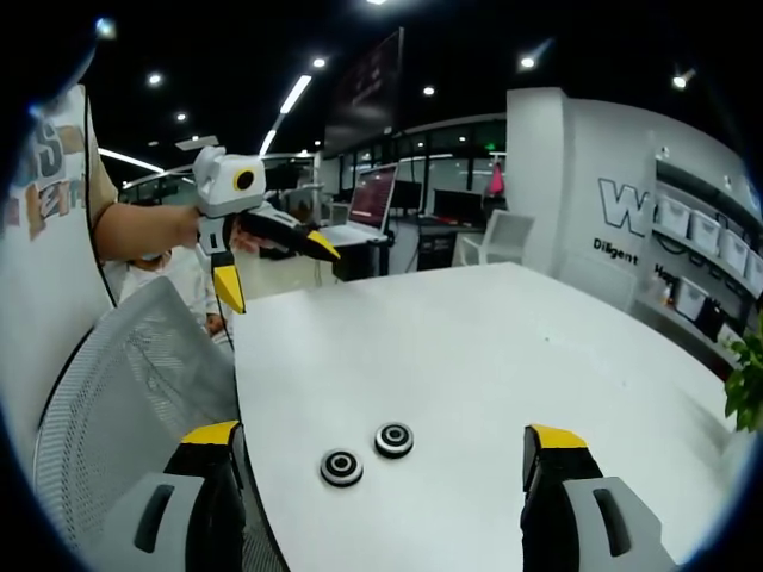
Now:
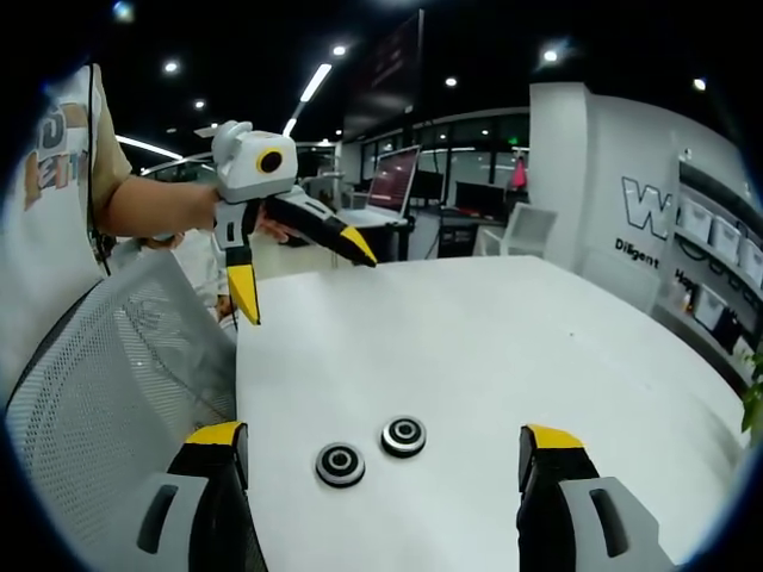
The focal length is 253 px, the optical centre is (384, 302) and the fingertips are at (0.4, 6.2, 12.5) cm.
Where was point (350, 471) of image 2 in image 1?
[350, 472]
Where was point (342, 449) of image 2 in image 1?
[342, 454]
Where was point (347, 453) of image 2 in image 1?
[347, 457]
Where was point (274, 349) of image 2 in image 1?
[267, 365]
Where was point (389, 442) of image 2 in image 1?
[381, 445]
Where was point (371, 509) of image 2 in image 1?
[370, 508]
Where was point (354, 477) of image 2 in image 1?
[354, 477]
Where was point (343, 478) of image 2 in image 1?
[345, 478]
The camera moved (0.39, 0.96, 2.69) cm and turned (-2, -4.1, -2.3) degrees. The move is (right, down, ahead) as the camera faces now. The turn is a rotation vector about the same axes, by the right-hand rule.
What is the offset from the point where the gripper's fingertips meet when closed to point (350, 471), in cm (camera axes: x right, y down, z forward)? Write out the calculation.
Same point in image 1: (350, 472)
Lens distortion: too large to triangulate
Estimated depth ≈ 17.5 cm
Right of the camera ≈ -2.8 cm
Down from the camera ≈ 14.1 cm
From the fingertips = (right, down, depth) − fingertips = (-2.8, 14.1, 17.5) − (0.4, 6.2, 12.5) = (-3.2, 7.9, 5.0) cm
Would closing now pinch that exact spot? no
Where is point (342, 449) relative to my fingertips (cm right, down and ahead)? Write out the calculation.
Same point in image 1: (342, 454)
Lens distortion: too large to triangulate
Estimated depth ≈ 19.3 cm
Right of the camera ≈ -3.7 cm
Down from the camera ≈ 13.0 cm
From the fingertips = (right, down, depth) − fingertips = (-3.7, 13.0, 19.3) − (0.4, 6.2, 12.5) = (-4.1, 6.8, 6.8) cm
Would closing now pinch that exact spot? no
